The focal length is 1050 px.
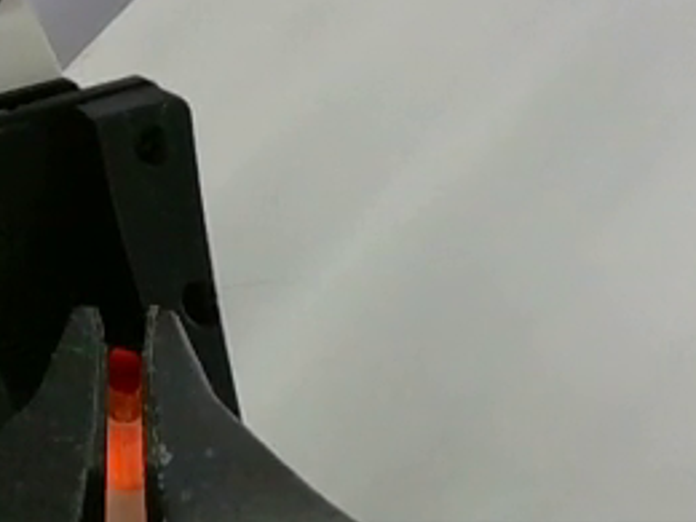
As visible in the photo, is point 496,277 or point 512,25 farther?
point 512,25

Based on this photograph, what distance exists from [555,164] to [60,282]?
0.345 meters

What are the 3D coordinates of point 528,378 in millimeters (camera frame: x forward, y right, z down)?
(460, 72, 48)

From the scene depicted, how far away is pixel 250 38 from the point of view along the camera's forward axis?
0.657 meters

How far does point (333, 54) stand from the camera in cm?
61.5

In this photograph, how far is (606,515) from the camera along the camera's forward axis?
41.9cm

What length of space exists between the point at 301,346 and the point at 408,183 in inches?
3.91

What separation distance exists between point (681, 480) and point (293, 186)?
24.9 cm

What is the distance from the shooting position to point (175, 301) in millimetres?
204

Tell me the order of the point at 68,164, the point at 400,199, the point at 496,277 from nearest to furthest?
the point at 68,164, the point at 496,277, the point at 400,199

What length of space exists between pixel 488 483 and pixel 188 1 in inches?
16.13

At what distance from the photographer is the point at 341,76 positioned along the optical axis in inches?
23.71

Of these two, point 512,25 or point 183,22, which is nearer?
point 512,25

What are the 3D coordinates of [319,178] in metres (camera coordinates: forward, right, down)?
(0.568, -0.016, -0.045)

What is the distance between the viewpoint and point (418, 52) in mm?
586

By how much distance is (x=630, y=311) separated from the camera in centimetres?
45.8

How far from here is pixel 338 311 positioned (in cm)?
51.7

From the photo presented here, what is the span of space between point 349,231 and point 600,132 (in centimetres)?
12.7

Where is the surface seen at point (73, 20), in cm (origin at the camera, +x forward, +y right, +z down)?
(77.9, -21.0, -18.6)

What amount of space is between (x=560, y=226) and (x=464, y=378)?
8.2 centimetres

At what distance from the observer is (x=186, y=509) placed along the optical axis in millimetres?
80

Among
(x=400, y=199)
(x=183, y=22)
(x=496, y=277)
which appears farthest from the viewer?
(x=183, y=22)

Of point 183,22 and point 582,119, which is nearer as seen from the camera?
point 582,119
